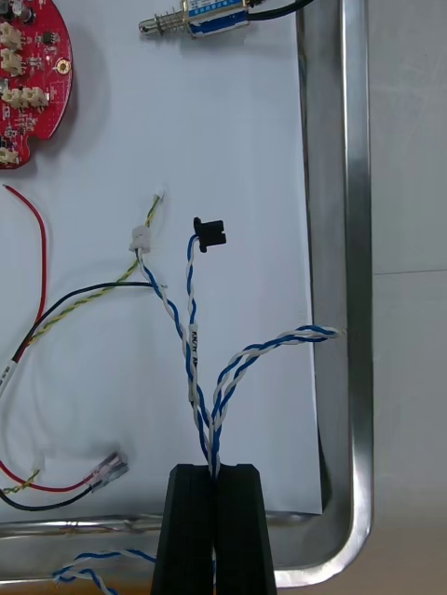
The camera sees the spot at [153, 292] at a depth of 19.5 cm.
The estimated distance from the tray at [356, 279] to the spot at [83, 324] is 14.0 cm.
The spot at [90, 20] appears at a camera distance of 18.0 cm.
In camera coordinates, the tray at [356, 279] has a depth of 16.4 cm.
